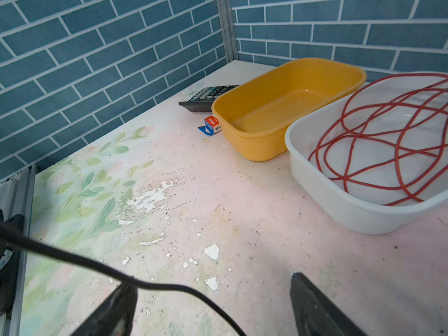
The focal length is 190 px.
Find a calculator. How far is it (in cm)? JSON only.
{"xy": [200, 103], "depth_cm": 44.1}
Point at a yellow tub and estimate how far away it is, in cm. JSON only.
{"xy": [256, 111], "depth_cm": 42.1}
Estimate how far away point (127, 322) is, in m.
0.082
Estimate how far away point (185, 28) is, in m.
0.605
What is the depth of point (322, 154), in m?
0.300
